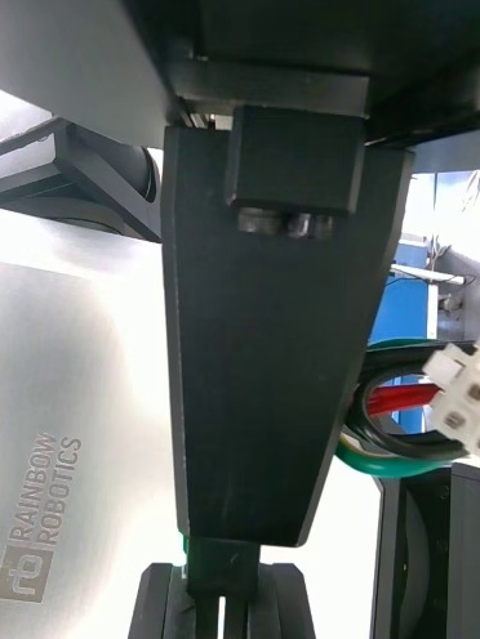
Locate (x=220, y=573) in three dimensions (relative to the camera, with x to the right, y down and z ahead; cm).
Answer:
(-0.4, 4.6, 8.9)

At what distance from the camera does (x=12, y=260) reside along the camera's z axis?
195 millimetres

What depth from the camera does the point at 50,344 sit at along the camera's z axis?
7.59 inches

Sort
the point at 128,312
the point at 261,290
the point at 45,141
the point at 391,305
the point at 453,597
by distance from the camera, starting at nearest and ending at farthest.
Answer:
1. the point at 261,290
2. the point at 128,312
3. the point at 45,141
4. the point at 453,597
5. the point at 391,305

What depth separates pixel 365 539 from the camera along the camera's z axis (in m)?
0.244

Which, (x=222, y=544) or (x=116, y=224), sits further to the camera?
(x=116, y=224)

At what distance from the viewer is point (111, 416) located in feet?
0.641

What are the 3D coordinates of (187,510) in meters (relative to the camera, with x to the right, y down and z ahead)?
(-0.009, 0.032, 0.084)

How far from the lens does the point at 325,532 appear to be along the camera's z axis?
0.234m

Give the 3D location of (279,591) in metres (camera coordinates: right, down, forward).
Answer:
(0.007, 0.051, 0.093)

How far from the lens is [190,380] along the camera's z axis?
0.231 feet

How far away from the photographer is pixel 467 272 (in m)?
2.537

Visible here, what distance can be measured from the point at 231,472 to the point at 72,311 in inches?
5.51

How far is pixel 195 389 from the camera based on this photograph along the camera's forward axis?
0.071 m

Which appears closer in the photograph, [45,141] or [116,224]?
[45,141]

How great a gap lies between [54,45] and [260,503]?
0.222 feet

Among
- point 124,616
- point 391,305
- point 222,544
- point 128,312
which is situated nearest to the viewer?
point 222,544

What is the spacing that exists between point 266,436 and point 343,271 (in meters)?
0.028

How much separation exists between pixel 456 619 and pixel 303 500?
0.887 feet

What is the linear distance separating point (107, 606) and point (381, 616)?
0.136 metres

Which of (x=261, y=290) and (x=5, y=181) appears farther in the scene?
(x=5, y=181)

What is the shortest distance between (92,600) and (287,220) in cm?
17.2

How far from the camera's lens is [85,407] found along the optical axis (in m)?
0.192
